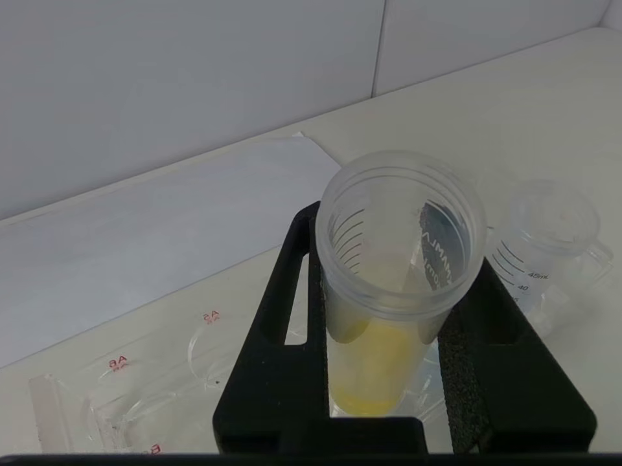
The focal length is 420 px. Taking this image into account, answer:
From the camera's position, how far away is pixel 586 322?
250mm

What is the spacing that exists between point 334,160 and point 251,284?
0.424 feet

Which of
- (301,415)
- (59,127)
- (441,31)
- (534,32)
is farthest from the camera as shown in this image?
(534,32)

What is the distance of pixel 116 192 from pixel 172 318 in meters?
0.12

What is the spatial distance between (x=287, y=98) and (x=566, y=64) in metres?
0.35

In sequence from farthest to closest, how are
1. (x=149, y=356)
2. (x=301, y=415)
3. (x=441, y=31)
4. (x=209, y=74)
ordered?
(x=441, y=31) > (x=209, y=74) > (x=149, y=356) > (x=301, y=415)

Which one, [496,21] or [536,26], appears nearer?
[496,21]

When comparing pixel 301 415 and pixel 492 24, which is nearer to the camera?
pixel 301 415

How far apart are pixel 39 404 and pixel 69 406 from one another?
0.58 inches

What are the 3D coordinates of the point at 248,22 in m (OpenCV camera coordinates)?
(-0.043, -0.149, 0.296)

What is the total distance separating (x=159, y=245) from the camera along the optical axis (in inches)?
11.15

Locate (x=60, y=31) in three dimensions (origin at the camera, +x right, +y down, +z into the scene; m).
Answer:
(-0.141, -0.115, 0.244)

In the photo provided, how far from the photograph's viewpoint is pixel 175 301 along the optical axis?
0.842 ft

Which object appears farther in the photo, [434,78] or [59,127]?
[434,78]

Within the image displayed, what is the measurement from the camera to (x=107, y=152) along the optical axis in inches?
12.18

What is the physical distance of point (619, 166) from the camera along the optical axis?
1.147 feet

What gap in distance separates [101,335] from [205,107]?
0.585 ft

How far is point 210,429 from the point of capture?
209 millimetres

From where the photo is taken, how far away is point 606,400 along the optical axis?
0.721 ft

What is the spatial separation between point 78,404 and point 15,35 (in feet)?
0.65

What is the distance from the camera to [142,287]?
0.862ft

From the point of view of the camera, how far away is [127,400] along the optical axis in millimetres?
220

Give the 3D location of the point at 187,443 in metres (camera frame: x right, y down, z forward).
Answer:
(-0.059, 0.101, 0.205)
